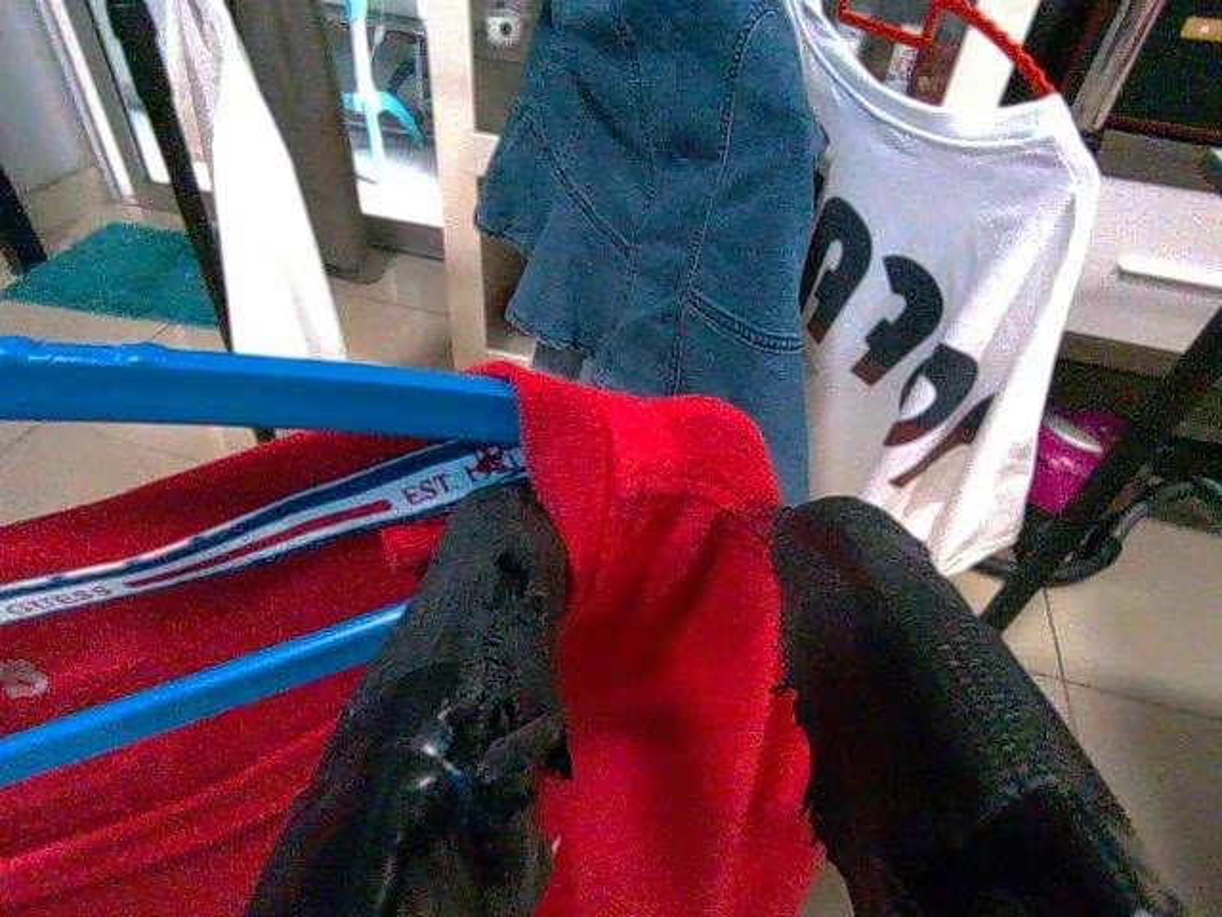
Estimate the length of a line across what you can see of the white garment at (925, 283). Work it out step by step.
Actual span ≈ 16.8 cm
Opposite edges: (813, 289), (1078, 275)
Span in the image = √((1078 - 813)² + (289 - 275)²) = 265 px
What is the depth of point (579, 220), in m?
0.564
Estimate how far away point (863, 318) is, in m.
0.512
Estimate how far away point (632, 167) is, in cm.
50.1
